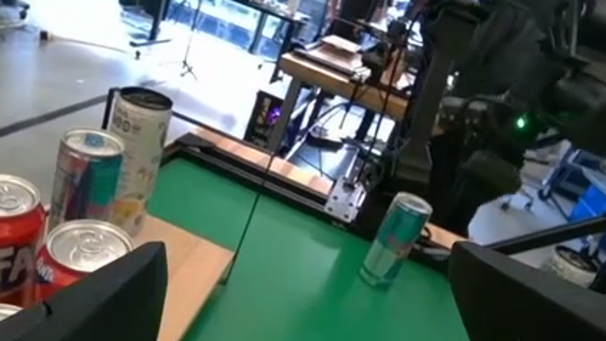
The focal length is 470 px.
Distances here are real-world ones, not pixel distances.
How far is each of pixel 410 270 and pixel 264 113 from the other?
7.785 ft

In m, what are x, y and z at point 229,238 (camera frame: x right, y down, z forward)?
(-0.109, 0.100, 0.674)

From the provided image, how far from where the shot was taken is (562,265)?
0.621 metres

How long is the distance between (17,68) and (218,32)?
1.905 meters

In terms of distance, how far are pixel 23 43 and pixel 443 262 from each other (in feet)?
13.127

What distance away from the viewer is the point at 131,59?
4243mm

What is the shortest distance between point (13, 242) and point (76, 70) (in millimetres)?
3704

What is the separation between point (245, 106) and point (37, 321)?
3872 millimetres

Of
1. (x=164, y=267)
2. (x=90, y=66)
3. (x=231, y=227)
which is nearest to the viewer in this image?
(x=164, y=267)

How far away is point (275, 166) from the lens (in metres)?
0.926

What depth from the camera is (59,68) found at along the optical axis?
3427 millimetres

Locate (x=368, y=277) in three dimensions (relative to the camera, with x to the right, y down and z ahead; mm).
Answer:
(98, 162, 709)

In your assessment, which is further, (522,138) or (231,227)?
(231,227)

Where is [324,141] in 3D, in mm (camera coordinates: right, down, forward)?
(144, -208, 3356)

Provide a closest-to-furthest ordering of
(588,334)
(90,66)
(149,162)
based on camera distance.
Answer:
1. (588,334)
2. (149,162)
3. (90,66)

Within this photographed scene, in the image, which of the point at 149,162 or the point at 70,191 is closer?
the point at 70,191

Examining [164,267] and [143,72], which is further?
[143,72]

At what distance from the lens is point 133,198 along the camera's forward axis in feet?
1.574

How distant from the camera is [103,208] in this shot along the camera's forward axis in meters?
0.397

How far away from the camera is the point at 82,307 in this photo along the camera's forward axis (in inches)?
2.70

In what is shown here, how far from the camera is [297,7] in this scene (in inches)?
165.66

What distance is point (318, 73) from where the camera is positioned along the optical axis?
83.29 inches

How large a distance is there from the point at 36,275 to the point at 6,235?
37 mm
